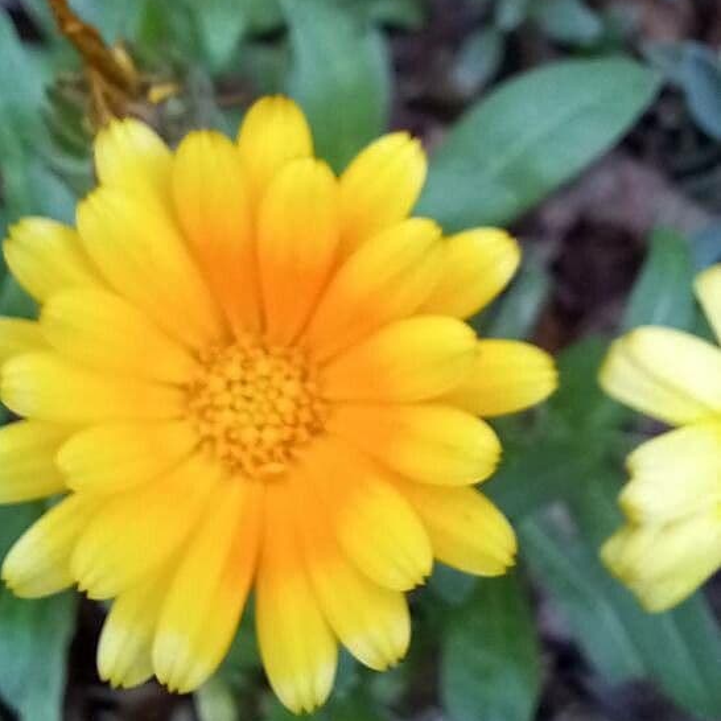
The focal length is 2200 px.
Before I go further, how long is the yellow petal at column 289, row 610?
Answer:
About 2.1 cm.
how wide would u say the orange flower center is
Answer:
About 1.4 cm.
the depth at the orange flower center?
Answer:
About 21.5 cm.
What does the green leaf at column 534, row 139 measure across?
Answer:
About 1.4 cm.
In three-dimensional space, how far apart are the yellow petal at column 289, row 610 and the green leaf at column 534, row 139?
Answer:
About 8.5 cm.
